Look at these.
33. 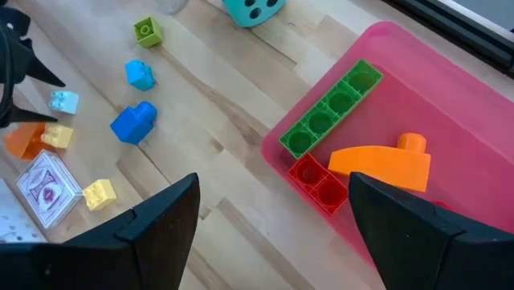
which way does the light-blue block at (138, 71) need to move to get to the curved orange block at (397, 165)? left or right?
Right
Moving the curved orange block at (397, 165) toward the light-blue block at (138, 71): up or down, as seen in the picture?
Up
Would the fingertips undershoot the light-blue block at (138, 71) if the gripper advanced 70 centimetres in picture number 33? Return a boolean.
False
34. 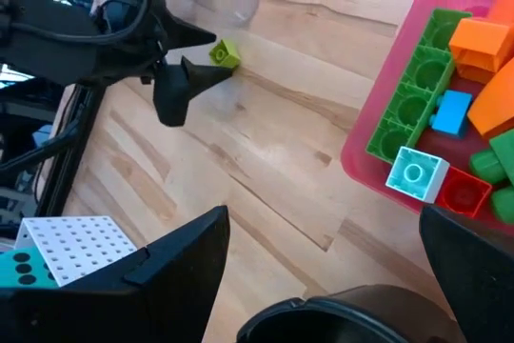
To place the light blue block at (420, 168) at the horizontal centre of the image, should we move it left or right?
Left
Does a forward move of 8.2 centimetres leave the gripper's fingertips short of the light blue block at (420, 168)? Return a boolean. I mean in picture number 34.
True
